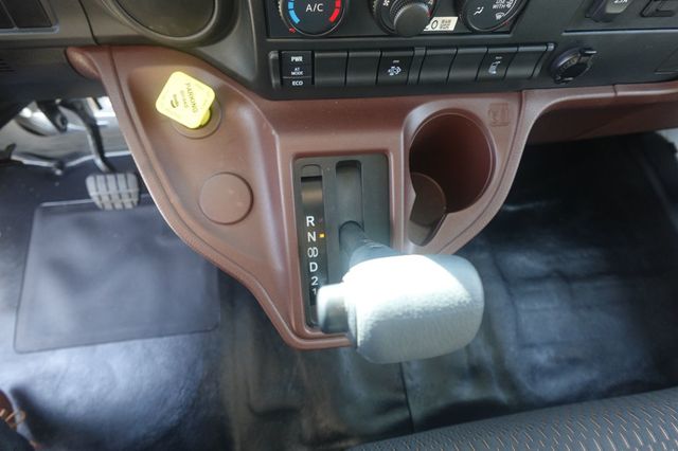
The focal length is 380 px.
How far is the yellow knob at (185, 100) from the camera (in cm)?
36.9
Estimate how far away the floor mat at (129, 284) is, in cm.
77.7
